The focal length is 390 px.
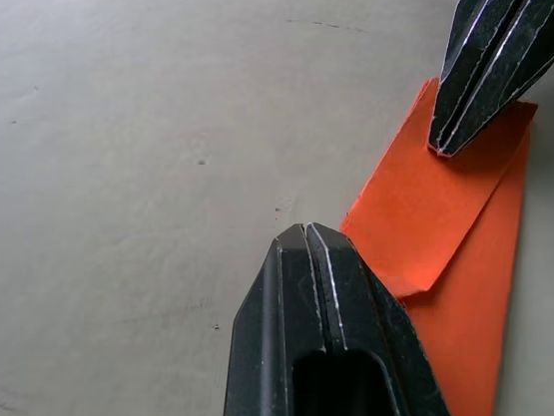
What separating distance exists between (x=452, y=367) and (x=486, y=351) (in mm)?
10

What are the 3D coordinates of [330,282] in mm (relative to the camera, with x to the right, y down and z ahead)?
(9, 13, 67)

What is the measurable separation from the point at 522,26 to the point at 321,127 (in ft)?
0.204

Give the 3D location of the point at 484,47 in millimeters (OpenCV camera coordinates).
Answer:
(60, -47, 114)

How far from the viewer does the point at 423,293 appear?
9.9cm

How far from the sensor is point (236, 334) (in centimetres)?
6.8

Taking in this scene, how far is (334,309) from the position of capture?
0.063m

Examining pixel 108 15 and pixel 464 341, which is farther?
pixel 108 15

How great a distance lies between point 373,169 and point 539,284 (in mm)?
54

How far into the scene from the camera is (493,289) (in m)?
0.102

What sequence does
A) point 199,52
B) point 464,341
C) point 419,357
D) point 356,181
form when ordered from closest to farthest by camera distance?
point 419,357 < point 464,341 < point 356,181 < point 199,52

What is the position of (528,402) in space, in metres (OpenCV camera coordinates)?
(0.058, 0.045, 0.089)

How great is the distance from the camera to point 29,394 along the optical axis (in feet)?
0.274

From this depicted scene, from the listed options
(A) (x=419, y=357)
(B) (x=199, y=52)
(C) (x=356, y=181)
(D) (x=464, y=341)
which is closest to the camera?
(A) (x=419, y=357)

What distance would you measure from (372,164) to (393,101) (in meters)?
0.028

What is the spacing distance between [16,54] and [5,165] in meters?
0.050

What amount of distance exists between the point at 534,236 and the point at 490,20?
6.4 centimetres

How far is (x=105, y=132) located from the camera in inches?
4.72

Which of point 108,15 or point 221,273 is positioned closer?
point 221,273

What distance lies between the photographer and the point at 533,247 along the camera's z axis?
0.359 ft

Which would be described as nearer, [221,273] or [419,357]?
[419,357]

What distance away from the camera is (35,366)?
8.6 centimetres

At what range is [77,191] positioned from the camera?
0.109 metres
